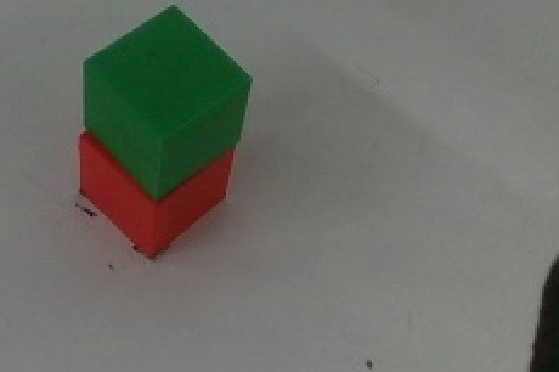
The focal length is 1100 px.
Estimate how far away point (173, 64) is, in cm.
44.4
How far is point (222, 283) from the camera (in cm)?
50.4
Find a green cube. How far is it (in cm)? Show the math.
Position in the image: (168, 86)
Edge pixels: (110, 150), (220, 46)
Span in pixels = sqrt((220 - 110)^2 + (150 - 46)^2) = 151 px
True span: about 6.6 cm
Depth = focal length * true span / span in pixels = 1100 * 6.6 / 151 = 48.1 cm
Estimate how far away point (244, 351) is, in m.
0.486
